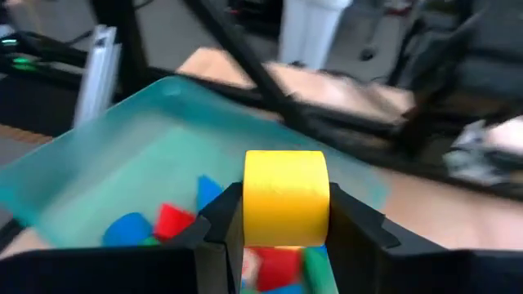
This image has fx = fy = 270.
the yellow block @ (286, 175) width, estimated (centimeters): 3.0
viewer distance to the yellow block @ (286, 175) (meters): 0.092
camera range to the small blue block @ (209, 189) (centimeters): 24.2
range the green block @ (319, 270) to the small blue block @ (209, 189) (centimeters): 11.5
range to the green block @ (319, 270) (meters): 0.191
